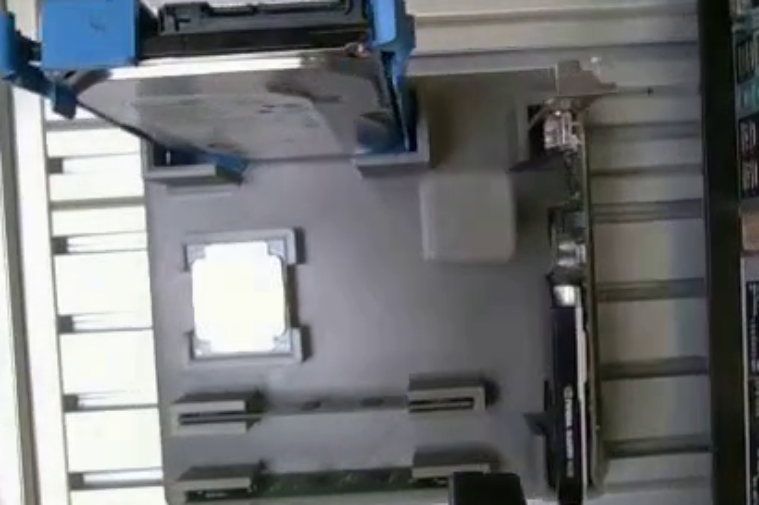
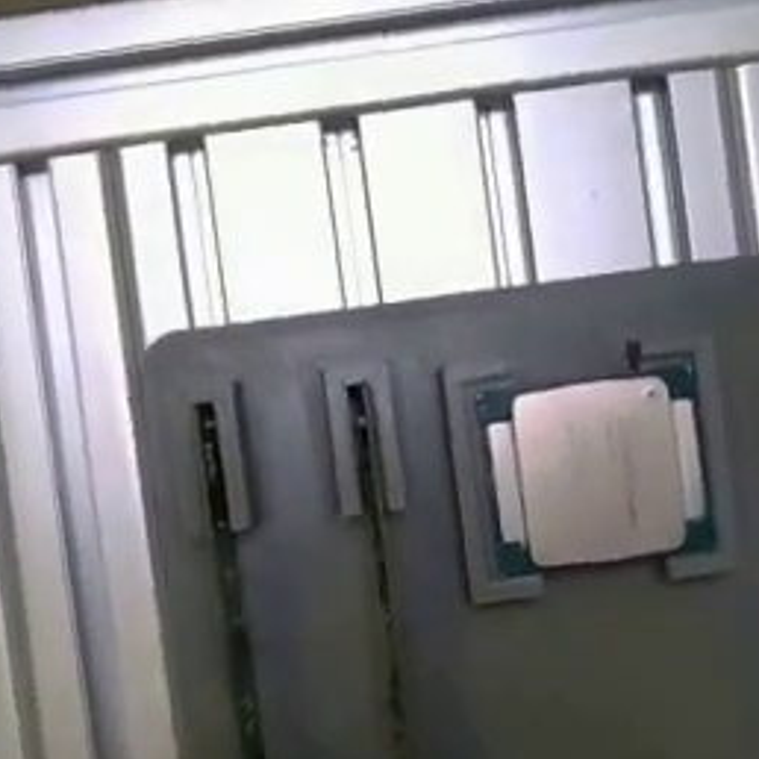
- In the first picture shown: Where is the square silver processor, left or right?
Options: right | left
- left
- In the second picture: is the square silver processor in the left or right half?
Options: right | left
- right
